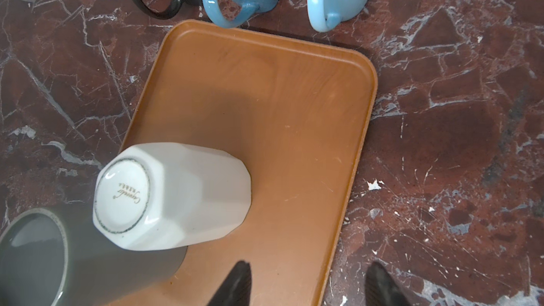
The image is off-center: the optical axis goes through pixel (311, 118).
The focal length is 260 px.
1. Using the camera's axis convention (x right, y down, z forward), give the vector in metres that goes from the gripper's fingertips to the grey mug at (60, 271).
(-0.162, 0.040, 0.078)
